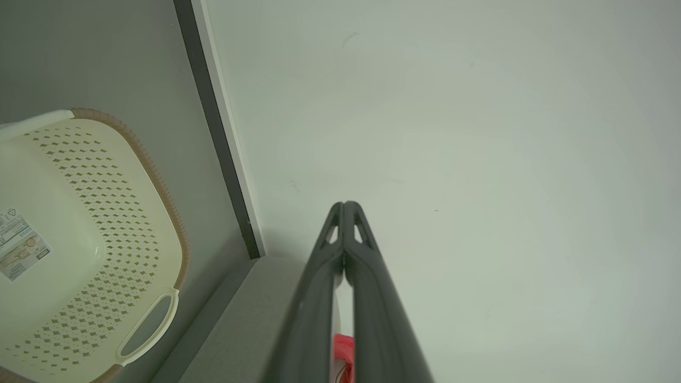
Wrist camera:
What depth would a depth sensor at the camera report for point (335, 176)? 48.7 centimeters.
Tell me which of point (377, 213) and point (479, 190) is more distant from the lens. Point (377, 213).
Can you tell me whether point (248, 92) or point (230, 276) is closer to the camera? Point (248, 92).
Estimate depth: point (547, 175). 37.6 centimeters.
